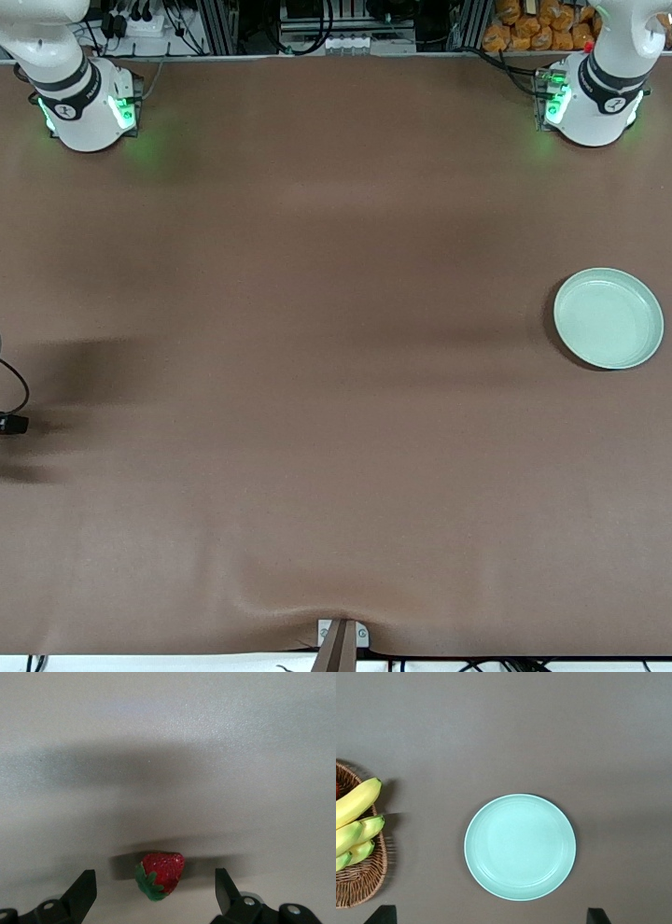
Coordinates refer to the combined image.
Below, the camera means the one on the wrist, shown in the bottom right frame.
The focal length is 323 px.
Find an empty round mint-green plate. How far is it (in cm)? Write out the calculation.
Position in the image: (519, 847)
Edges: (464, 847), (576, 847)
Apparent size = 576 - 464 = 112 px
Physical size ≈ 20.1 cm
Depth = focal length × physical size / apparent size = 323 × 20.1 / 112 = 58.0 cm
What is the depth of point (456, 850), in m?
0.603
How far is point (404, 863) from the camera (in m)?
0.611
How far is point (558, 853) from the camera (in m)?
0.588
